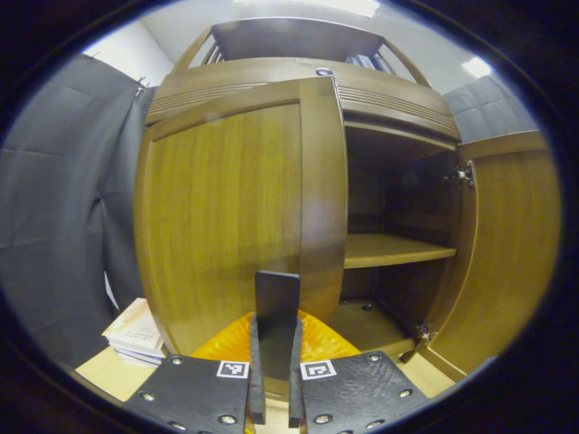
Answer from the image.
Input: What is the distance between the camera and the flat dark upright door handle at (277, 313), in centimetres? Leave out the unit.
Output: 11.4
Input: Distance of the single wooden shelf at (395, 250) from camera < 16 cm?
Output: No.
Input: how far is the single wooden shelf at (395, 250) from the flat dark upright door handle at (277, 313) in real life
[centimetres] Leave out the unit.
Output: 30.6
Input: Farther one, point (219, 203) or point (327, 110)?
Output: point (219, 203)
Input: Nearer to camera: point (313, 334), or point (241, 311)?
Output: point (313, 334)
